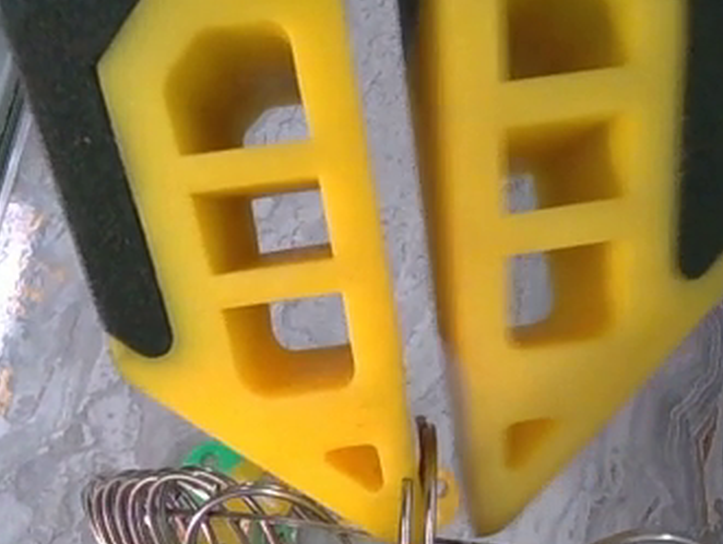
Which would the camera see as farther away: point (53,193) or point (73,77)?
Options: point (53,193) | point (73,77)
point (53,193)
From point (236,193), how far is point (105,191) in mm?
11 mm
Which of point (354,494) or point (396,237) is the shorter distance from the camera?
Options: point (354,494) | point (396,237)
point (354,494)
